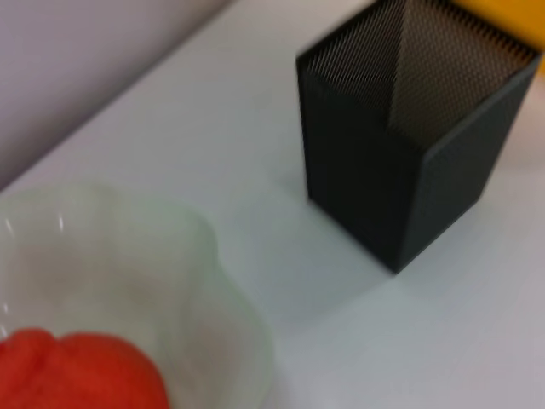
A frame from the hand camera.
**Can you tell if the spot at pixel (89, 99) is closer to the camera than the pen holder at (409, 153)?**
No

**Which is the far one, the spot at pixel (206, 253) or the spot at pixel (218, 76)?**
spot at pixel (218, 76)

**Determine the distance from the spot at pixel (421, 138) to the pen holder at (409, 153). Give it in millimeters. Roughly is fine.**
117

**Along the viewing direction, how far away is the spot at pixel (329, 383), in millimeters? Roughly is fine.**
269

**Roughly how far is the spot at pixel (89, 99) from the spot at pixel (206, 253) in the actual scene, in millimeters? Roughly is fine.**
171

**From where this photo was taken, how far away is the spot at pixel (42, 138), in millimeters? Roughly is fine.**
385

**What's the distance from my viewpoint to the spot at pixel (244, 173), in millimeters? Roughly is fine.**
342

